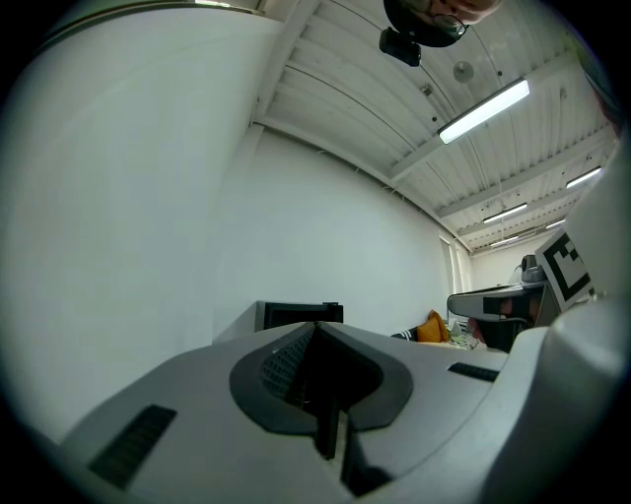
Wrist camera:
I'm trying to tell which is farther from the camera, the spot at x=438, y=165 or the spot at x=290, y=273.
The spot at x=438, y=165.

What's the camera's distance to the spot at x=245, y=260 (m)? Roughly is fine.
1.0 m.

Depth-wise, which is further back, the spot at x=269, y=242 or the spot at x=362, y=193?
The spot at x=362, y=193.

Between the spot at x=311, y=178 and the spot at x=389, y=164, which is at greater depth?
The spot at x=389, y=164.

